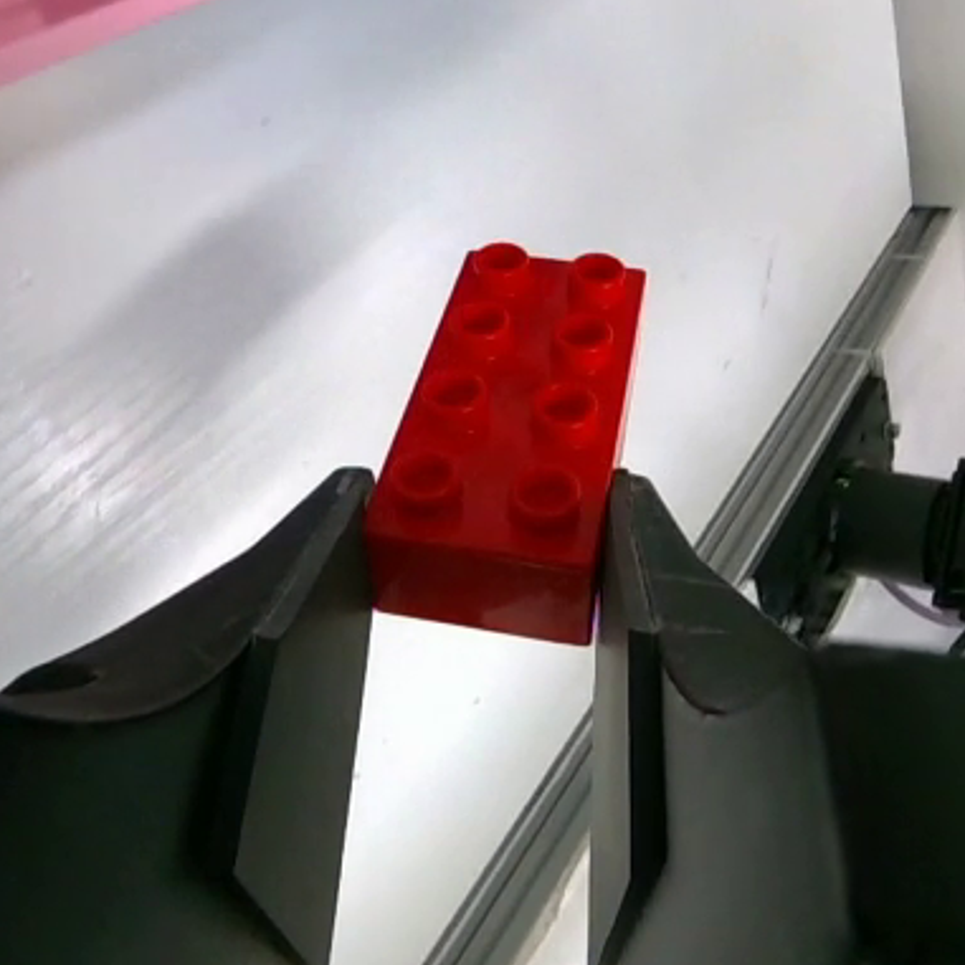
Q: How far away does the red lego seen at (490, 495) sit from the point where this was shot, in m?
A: Approximately 0.132 m.
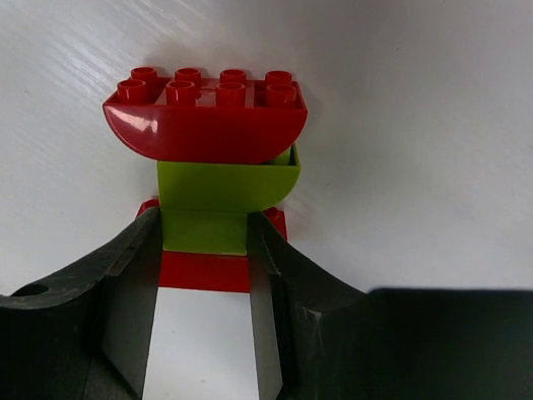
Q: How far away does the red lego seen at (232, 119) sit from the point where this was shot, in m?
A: Approximately 0.122 m.
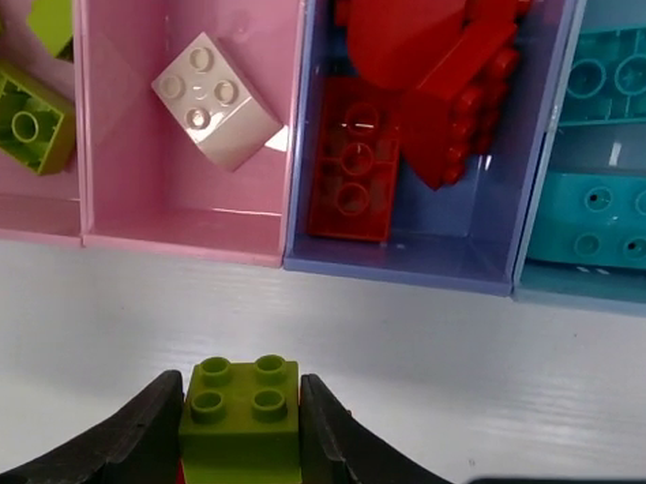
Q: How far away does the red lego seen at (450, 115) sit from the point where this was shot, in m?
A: Approximately 0.169 m.
